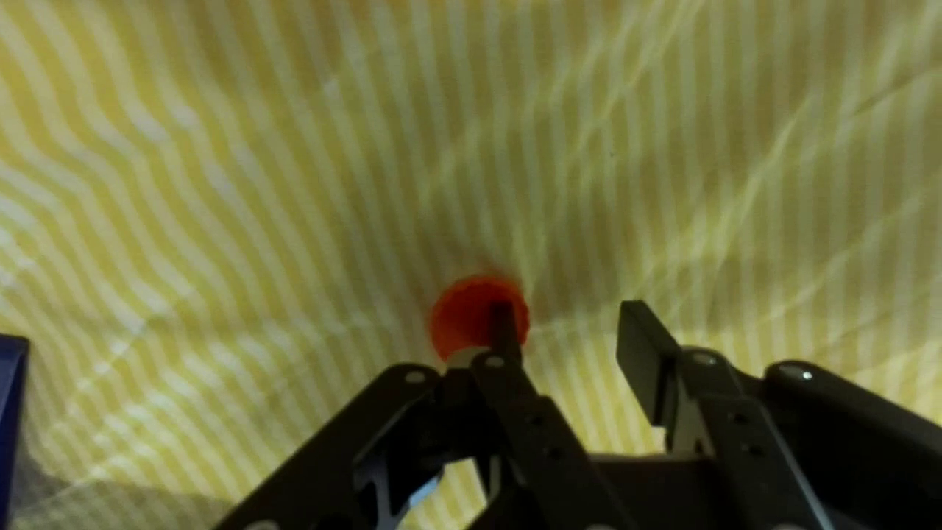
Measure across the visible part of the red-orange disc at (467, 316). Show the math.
True size ≈ 3.0 cm
Endpoints: (429, 325), (525, 304)
Size in pixels = sqrt((525 - 429)^2 + (325 - 304)^2) = 98 px
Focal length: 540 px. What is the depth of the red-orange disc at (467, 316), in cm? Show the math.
Depth = focal length * true size / size in pixels = 540 * 3.0 / 98 = 16.5 cm
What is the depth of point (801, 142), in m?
0.146
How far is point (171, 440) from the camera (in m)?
0.167
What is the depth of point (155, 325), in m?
0.149
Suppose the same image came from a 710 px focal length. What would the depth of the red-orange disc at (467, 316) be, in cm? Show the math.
Depth = focal length * true size / size in pixels = 710 * 3.0 / 98 = 21.7 cm
